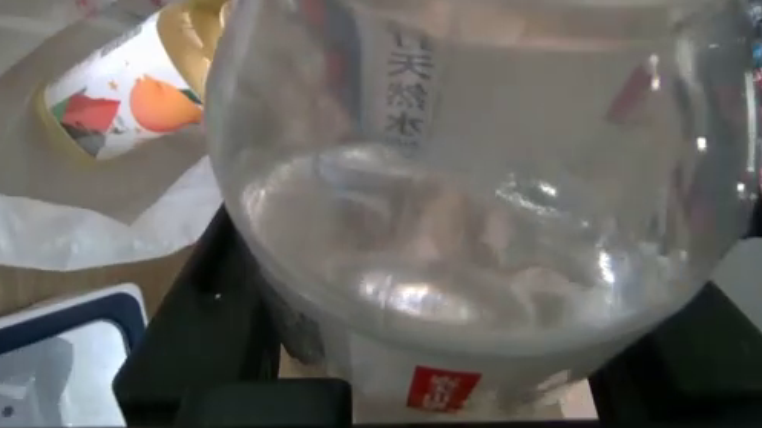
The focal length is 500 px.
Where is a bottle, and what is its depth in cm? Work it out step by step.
Pixel: (124, 97)
Opposite edges: (122, 36), (180, 128)
Span in pixels = sqrt((180 - 122)^2 + (128 - 36)^2) = 109 px
Actual span ≈ 5.8 cm
Depth = focal length * actual span / span in pixels = 500 * 5.8 / 109 = 26.6 cm
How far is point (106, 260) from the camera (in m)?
0.256
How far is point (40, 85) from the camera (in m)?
0.314
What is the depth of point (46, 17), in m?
0.325
